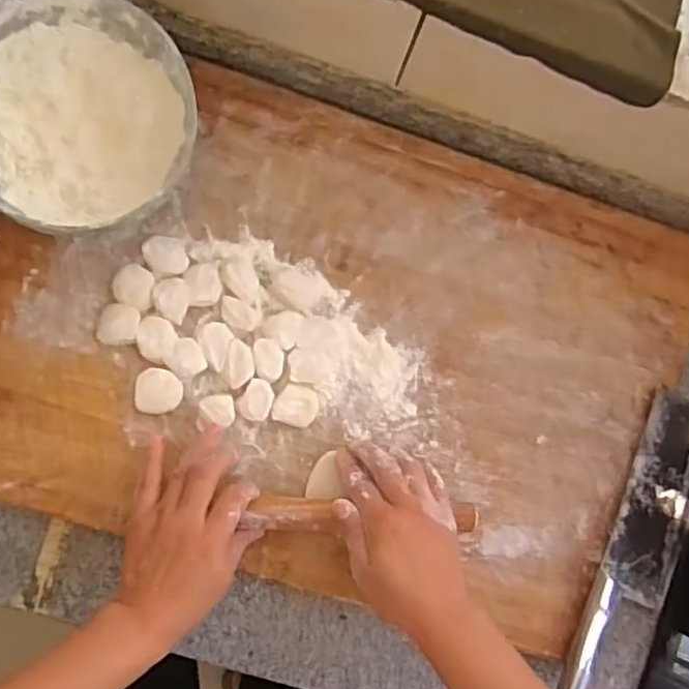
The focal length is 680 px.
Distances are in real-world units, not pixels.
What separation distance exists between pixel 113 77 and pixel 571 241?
38.9 cm

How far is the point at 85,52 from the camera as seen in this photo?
1.775 feet

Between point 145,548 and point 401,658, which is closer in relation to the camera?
point 145,548

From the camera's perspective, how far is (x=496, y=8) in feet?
1.66

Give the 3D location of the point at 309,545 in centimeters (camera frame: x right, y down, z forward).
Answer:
(-2.9, 16.8, 53.4)

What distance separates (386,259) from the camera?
59.2cm

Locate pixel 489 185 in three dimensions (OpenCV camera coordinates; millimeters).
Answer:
(122, -126, 616)

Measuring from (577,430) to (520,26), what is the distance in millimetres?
306

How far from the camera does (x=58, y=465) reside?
0.53 meters

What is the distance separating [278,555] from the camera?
0.53 metres

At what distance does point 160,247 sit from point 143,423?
14.2 cm

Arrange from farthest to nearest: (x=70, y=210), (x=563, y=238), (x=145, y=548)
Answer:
1. (x=563, y=238)
2. (x=70, y=210)
3. (x=145, y=548)

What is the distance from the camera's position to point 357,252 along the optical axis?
0.59 metres

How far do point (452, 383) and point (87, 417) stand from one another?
30.1 cm

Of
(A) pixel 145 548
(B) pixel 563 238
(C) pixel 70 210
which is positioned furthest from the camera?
(B) pixel 563 238

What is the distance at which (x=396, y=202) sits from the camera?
602 mm

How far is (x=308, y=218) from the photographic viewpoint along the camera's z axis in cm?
58.5

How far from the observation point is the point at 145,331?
0.54 m

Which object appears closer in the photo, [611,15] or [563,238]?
[611,15]

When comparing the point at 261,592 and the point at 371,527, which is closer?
the point at 371,527

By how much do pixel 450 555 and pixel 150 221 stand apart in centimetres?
35.7

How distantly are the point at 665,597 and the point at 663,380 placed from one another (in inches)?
7.58

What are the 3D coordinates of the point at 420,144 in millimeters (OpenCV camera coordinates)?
(62, -159, 614)
